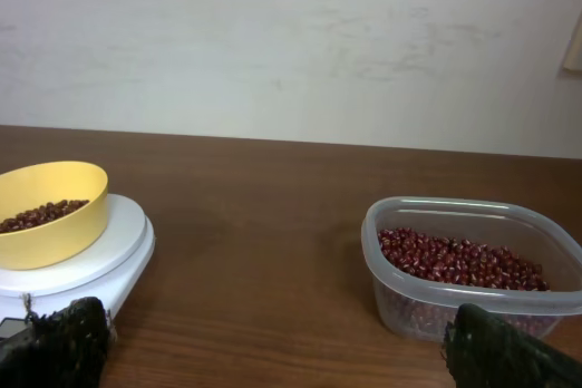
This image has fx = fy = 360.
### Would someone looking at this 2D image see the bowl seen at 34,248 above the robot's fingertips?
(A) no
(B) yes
(B)

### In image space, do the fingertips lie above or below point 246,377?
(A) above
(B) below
(A)

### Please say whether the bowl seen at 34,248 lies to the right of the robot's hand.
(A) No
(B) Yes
(A)

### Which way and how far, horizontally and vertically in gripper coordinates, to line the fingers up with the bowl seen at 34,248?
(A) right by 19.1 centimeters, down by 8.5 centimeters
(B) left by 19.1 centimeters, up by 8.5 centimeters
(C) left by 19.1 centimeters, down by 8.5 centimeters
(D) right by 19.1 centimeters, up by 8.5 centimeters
(C)

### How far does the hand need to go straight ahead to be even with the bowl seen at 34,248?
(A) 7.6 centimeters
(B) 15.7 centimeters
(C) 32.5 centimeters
(B)

